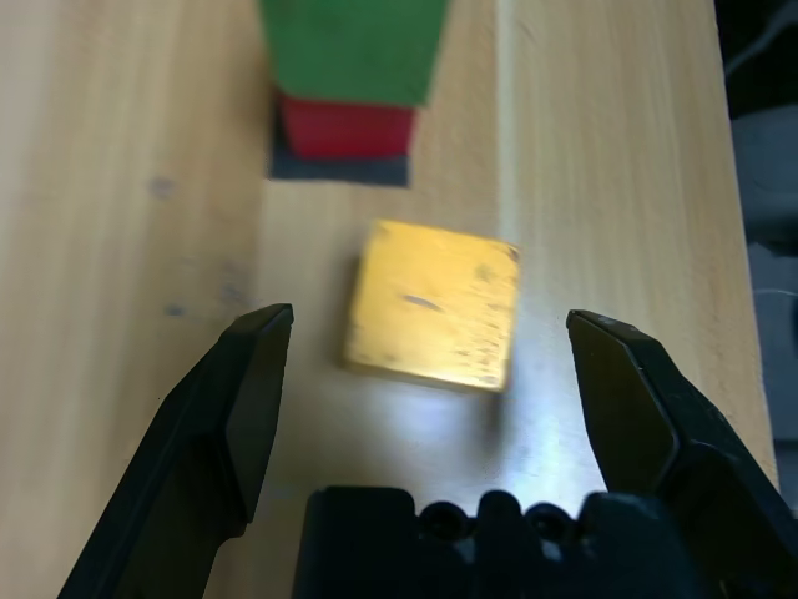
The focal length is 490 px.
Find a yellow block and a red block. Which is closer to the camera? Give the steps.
Yellow block: pixel (433, 308), depth ≈ 11.5 cm
Red block: pixel (326, 130), depth ≈ 14.9 cm
Comparison: 11.5 < 14.9
Answer: yellow block
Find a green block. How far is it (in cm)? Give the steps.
Location: (339, 50)
Endpoints: (272, 53), (435, 53)
Span in pixels = 435 - 272 = 163 px
True span ≈ 3.9 cm
Distance from the camera = focal length · true span / span in pixels = 490 · 3.9 / 163 = 11.7 cm
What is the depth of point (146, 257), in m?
0.150
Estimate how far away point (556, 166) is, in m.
0.168
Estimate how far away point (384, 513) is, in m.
0.062
